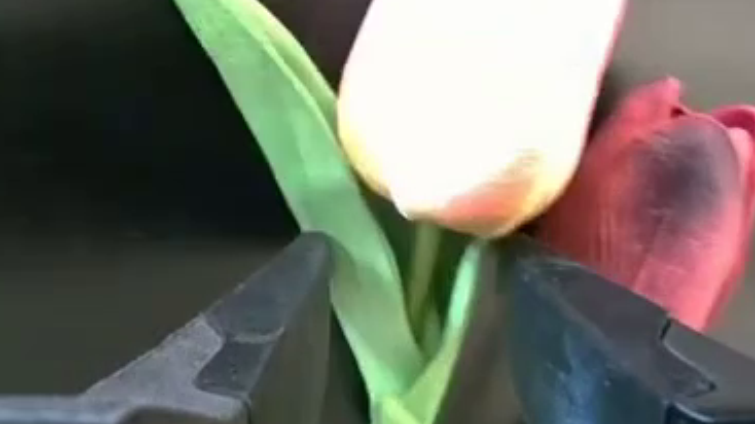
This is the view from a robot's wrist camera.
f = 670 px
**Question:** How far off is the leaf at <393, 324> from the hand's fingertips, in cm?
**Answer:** 1.1 cm

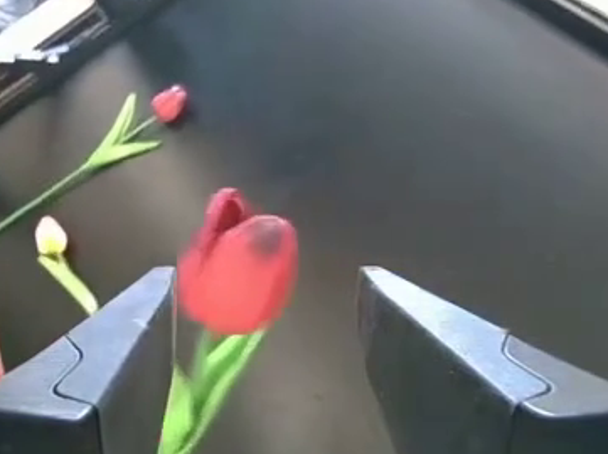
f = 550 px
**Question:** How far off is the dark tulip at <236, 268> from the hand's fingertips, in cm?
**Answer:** 6.6 cm

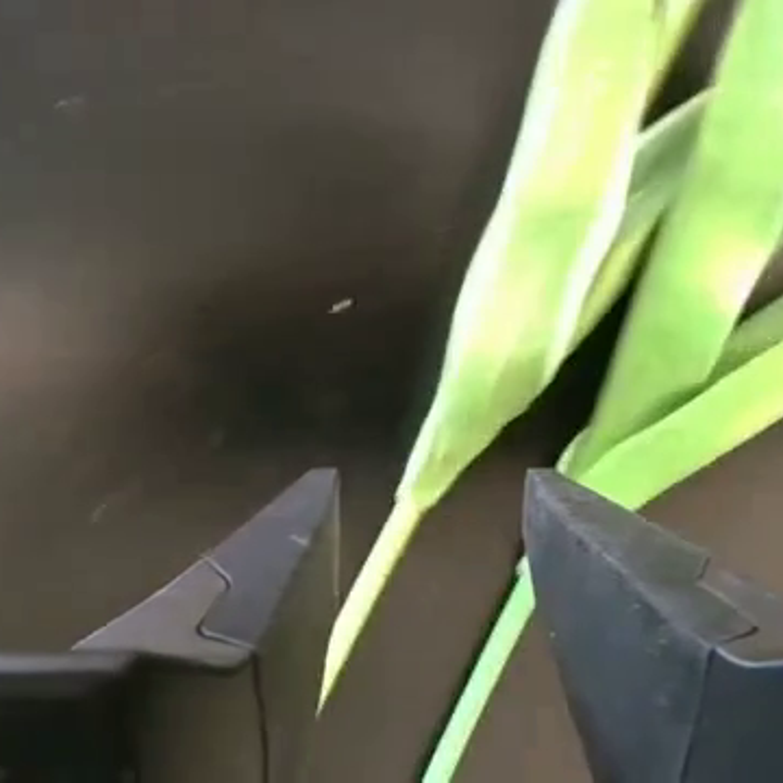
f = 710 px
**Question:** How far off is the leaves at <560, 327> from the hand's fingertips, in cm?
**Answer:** 3.2 cm

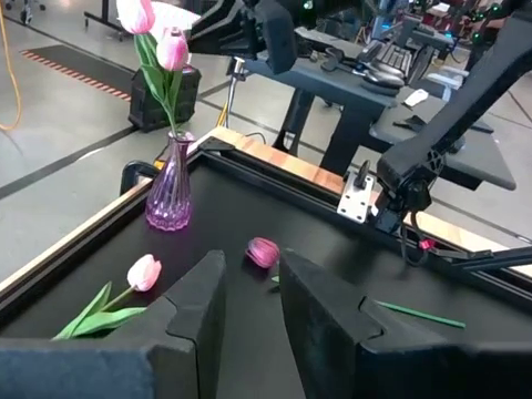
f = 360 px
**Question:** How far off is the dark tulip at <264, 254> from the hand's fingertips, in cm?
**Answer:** 40.1 cm

